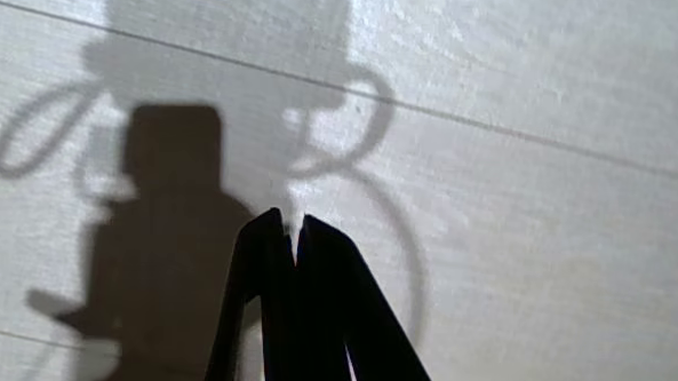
Where along the depth axis is the point at column 407, row 26, counting from the camera? Answer in mm. Reply in plain English.
The camera is 417 mm from the point at column 407, row 26.
Where along the depth axis is the point at column 398, row 198, counting from the camera? Answer in mm. Reply in plain English.
Its depth is about 445 mm.
Find the distance between the point at column 647, row 77 and the camera. Answer in mm. Reply in plain English.
It's about 445 mm away.
Under 210 mm from the camera, the point at column 215, row 106? (Y/N)
N
the camera and the point at column 74, row 160 less than 550 mm apart? (Y/N)
Y
I need to know: is the point at column 464, row 233 over 1000 mm from the camera? (Y/N)
N
What is the distance between the camera and the point at column 613, row 90? Answer in mm. Reply in plain English.
It's 444 mm away.
